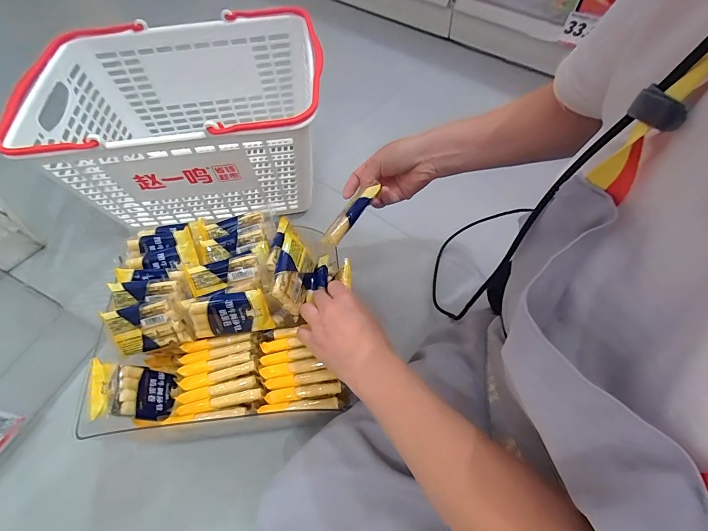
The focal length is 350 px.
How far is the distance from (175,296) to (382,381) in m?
0.30

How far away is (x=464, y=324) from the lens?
0.45m

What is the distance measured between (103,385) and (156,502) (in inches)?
8.03

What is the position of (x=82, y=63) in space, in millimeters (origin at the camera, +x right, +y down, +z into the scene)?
(-542, -404, 702)

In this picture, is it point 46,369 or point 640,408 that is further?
point 46,369

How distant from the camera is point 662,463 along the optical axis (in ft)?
0.50

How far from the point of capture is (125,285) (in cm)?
44.4

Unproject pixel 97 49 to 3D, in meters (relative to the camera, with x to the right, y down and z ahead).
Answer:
(-0.505, -0.426, 0.692)

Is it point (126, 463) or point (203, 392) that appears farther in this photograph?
point (126, 463)

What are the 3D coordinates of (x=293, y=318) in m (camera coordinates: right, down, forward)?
(-0.078, 0.069, 0.457)

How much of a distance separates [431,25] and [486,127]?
0.84 m

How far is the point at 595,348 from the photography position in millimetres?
225

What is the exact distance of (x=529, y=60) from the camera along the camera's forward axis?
88.7 centimetres

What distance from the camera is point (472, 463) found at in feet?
0.80

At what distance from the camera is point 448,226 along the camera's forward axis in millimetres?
666

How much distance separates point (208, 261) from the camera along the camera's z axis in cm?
48.0

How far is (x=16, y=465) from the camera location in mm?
504

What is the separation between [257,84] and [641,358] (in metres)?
0.84

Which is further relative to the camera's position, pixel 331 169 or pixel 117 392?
pixel 331 169

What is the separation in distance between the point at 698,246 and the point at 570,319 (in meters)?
0.10

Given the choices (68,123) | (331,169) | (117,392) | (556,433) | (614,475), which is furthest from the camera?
(331,169)

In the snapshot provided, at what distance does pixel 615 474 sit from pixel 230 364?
15.26 inches

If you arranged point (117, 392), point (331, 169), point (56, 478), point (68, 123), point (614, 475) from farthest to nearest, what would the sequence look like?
point (331, 169) > point (68, 123) > point (56, 478) > point (117, 392) > point (614, 475)
